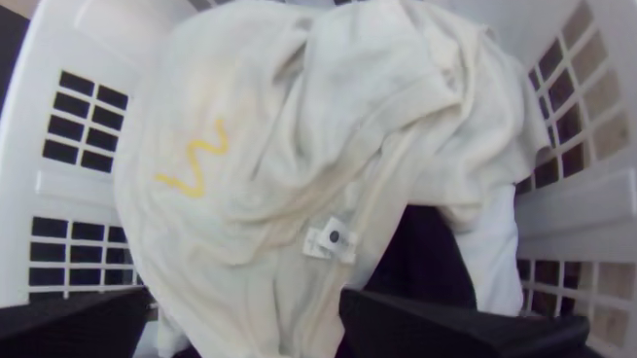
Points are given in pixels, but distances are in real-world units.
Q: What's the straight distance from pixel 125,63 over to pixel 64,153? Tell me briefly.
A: 10.8 cm or so.
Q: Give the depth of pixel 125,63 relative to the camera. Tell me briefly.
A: It's about 27.2 cm away.
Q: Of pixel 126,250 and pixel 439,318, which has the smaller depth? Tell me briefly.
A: Pixel 439,318, it seems.
